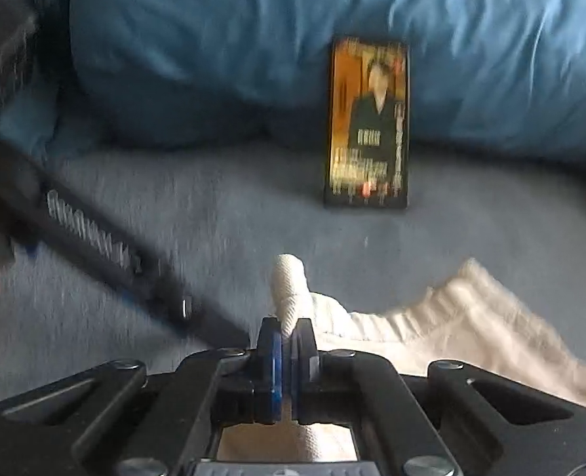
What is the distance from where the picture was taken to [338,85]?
1.426ft

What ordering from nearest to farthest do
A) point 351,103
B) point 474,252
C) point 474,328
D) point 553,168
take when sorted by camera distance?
point 474,328
point 474,252
point 351,103
point 553,168

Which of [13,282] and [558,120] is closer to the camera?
[13,282]

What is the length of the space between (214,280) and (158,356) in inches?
3.01

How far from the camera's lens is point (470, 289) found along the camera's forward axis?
0.884ft

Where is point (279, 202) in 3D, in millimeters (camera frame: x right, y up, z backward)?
(-12, 30, -425)

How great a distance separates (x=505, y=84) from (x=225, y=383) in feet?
1.553

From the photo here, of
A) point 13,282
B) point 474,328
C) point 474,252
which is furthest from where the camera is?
point 474,252

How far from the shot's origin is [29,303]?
0.953ft

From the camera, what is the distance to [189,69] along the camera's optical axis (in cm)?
43.0

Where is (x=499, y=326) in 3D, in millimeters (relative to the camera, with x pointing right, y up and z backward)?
(114, -50, -252)

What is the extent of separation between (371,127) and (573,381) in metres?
0.287

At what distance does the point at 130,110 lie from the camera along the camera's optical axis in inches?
17.71

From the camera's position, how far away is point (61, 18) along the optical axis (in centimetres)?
43.0

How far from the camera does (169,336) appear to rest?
28.5 centimetres

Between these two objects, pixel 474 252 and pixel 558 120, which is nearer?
pixel 474 252

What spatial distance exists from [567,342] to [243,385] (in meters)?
0.283

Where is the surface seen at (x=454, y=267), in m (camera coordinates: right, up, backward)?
(0.123, -0.023, -0.359)

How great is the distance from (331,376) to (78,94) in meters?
0.448

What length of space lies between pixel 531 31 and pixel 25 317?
54.5 centimetres

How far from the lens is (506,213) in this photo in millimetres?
429

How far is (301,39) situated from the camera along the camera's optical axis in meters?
0.429

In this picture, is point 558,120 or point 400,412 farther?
point 558,120
